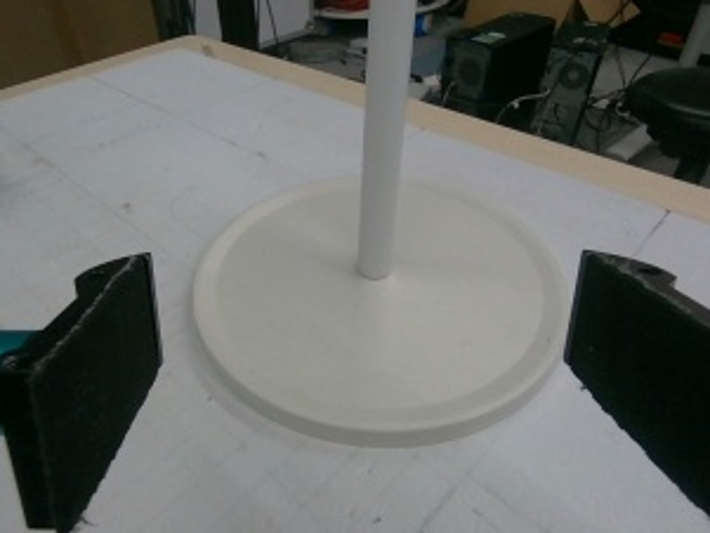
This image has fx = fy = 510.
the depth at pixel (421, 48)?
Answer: Roughly 267.9 centimetres.
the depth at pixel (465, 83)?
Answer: Roughly 167.6 centimetres.
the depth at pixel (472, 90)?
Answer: Roughly 166.6 centimetres.
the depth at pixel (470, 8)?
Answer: Roughly 255.5 centimetres.
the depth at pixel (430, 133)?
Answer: Roughly 45.5 centimetres.
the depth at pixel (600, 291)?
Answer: Roughly 9.9 centimetres.
